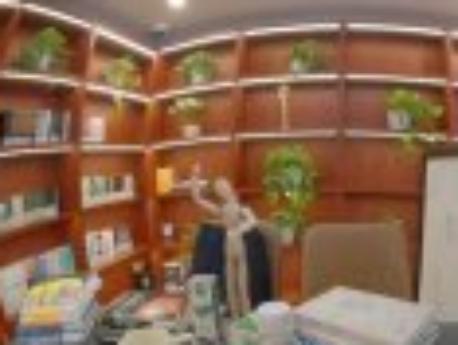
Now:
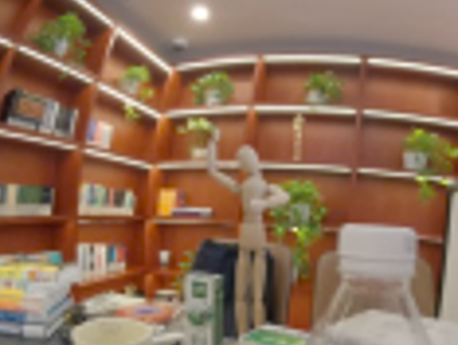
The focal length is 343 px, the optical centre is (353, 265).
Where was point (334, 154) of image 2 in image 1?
[321, 119]
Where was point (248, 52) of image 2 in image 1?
[229, 29]
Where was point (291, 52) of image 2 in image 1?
[271, 25]
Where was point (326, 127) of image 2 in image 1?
[311, 92]
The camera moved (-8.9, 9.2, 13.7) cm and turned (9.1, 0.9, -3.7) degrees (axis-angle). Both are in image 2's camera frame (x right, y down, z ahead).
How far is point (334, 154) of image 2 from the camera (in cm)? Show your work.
In image 1: (321, 119)
Lens distortion: too large to triangulate
Estimated depth ~ 247.2 cm
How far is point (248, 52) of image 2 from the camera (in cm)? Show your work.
In image 1: (229, 29)
Lens distortion: too large to triangulate
Estimated depth ~ 224.3 cm
